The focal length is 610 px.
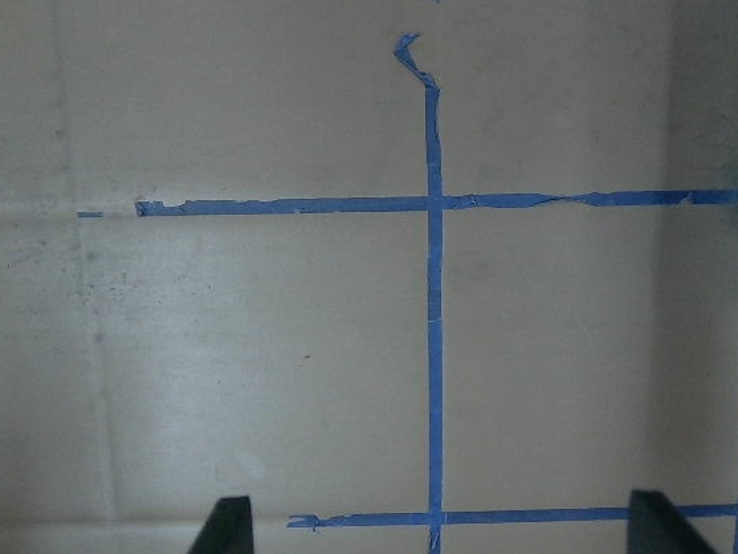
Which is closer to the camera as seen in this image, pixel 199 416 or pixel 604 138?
pixel 604 138

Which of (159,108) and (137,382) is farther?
(137,382)

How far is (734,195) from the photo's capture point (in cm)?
42.4

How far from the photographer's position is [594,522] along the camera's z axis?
18.42 inches

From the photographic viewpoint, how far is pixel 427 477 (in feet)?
1.527

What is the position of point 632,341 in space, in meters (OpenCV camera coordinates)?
(0.195, 0.047, 0.443)

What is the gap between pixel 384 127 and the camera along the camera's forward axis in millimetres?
424

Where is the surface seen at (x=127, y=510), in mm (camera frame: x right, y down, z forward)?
(-185, 180, 477)

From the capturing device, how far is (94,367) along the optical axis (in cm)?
45.9

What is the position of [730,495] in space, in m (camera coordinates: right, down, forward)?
(0.281, 0.170, 0.461)

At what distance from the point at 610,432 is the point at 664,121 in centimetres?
23.1

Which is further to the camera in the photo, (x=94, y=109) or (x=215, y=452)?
(x=215, y=452)

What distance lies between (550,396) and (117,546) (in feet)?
1.160

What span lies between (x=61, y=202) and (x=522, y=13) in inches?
13.54

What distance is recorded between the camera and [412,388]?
45.4 cm

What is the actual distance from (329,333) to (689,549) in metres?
0.347

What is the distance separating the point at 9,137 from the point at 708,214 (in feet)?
1.616

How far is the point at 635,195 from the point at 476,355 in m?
0.161

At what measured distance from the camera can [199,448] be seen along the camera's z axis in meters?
0.467

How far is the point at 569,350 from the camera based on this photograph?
0.446 m

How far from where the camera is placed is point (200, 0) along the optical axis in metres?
0.414
